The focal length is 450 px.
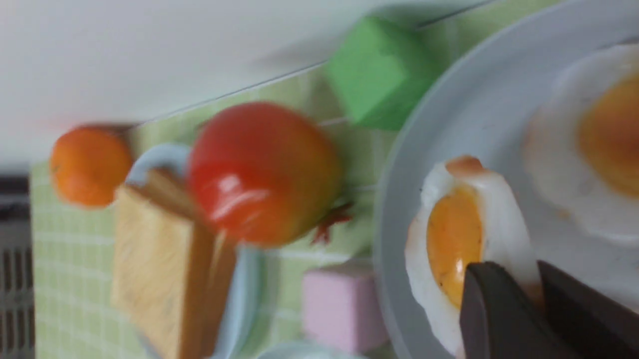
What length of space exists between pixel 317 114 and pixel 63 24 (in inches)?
5.27

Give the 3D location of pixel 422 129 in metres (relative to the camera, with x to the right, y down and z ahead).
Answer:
(0.042, -0.026, 0.204)

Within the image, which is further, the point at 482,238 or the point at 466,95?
the point at 466,95

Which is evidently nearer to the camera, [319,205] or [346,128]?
[319,205]

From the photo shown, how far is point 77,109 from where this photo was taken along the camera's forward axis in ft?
1.193

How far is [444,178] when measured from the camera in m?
0.139

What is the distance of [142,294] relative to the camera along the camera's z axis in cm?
36.0

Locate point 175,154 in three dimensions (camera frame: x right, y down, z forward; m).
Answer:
(-0.122, -0.026, 0.362)

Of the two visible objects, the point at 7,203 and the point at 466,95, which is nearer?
the point at 466,95

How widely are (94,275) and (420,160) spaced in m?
0.456

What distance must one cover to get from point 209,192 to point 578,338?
0.166 metres

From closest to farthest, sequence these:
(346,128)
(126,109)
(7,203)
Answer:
(346,128) → (126,109) → (7,203)

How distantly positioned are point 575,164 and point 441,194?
0.065m

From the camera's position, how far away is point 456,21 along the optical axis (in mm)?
206

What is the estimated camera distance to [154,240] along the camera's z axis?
0.341m

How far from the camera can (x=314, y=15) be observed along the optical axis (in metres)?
0.202

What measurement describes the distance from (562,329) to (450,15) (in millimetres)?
160

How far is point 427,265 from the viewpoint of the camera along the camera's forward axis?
14.7 cm

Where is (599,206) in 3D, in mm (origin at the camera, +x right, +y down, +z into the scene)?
(99, 7, 166)

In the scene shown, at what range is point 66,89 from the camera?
0.301 metres

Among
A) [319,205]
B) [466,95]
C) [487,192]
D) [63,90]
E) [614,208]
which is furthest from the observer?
[63,90]

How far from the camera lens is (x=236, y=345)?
31.4cm

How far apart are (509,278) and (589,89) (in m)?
0.101
